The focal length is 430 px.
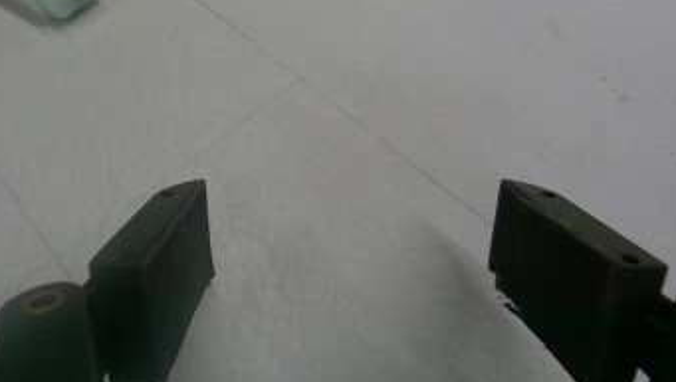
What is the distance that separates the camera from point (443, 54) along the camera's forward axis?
156mm

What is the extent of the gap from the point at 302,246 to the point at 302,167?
26mm

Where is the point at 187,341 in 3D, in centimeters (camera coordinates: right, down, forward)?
(-3.8, 3.8, 10.5)

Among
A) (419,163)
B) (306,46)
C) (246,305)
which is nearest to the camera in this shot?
(246,305)

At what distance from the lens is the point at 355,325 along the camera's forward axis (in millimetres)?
110

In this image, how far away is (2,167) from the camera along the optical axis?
12.6 cm

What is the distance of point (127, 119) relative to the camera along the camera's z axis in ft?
0.447

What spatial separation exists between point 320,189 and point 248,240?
0.085 feet

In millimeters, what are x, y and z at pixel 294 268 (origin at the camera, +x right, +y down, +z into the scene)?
(-12, 21, 116)

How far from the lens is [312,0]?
167 mm

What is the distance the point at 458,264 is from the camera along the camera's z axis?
0.391 ft

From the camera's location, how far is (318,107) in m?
0.142

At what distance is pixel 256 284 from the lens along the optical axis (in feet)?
0.372

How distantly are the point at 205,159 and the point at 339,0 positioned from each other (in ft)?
0.281

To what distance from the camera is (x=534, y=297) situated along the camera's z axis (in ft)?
0.278

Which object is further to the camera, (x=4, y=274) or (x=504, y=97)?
(x=504, y=97)

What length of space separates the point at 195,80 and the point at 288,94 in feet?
0.108

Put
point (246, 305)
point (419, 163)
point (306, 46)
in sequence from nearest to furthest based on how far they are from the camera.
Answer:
1. point (246, 305)
2. point (419, 163)
3. point (306, 46)

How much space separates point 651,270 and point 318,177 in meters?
0.084

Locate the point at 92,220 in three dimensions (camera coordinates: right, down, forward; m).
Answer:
(-0.071, 0.009, 0.119)

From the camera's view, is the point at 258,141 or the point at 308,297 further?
the point at 258,141

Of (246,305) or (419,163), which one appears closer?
(246,305)
